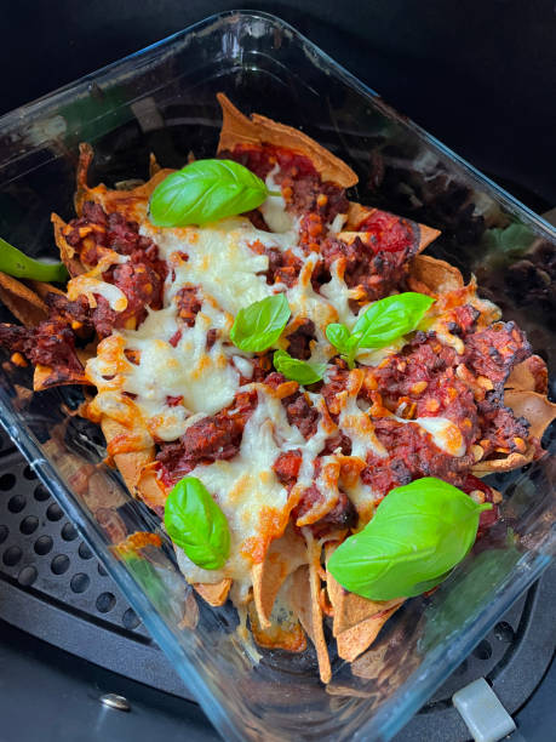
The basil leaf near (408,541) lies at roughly 0.325 meters from the camera.
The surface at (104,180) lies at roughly 0.418 meters from the camera.
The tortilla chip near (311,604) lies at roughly 0.359 meters from the camera.
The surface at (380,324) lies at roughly 0.373 meters from the camera.
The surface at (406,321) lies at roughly 0.370 meters from the camera.
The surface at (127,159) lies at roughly 0.420 meters from the camera.
